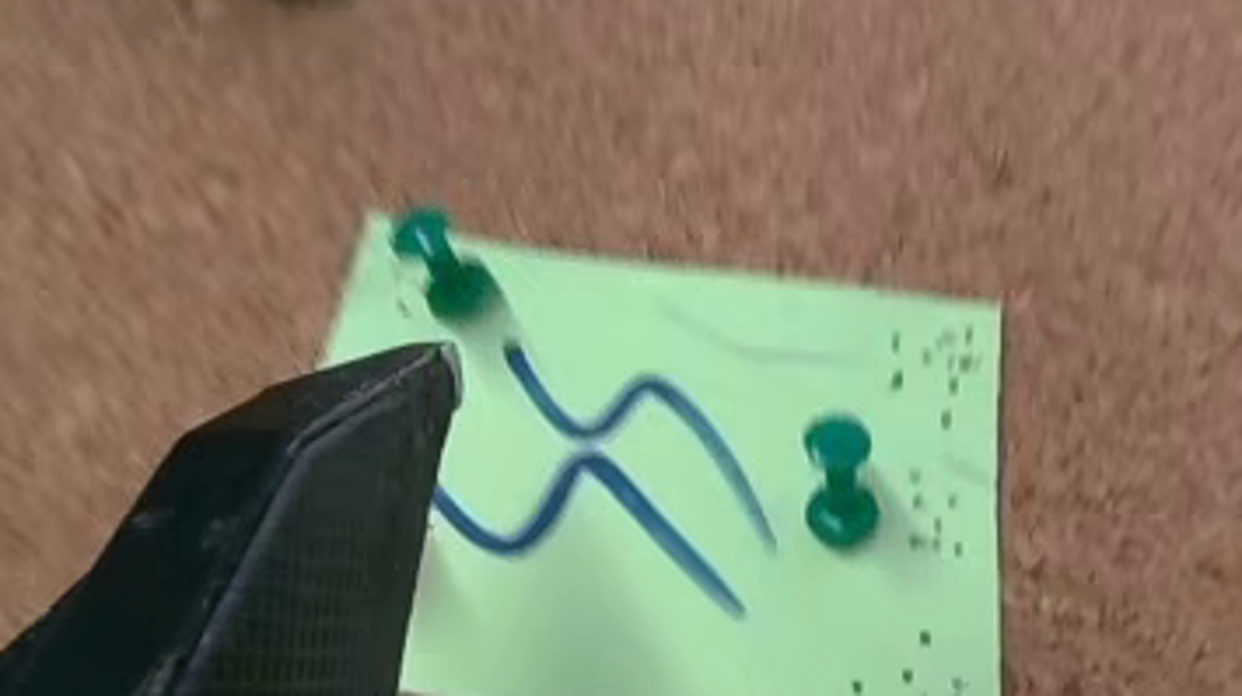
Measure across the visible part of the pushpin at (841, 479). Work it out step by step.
Real size ≈ 1.3 cm
Edge pixels: (841, 417), (841, 547)
Size in the image = 547 - 417 = 130 px
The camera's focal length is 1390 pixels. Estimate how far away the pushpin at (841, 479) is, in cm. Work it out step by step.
Distance = focal length * real size / size in the image = 1390 * 1.3 / 130 = 13.9 cm
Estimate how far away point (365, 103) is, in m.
0.173
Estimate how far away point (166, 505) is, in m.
0.071
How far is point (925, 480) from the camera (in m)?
0.147
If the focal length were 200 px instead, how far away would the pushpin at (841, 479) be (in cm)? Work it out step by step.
Distance = focal length * real size / size in the image = 200 * 1.3 / 130 = 2.0 cm
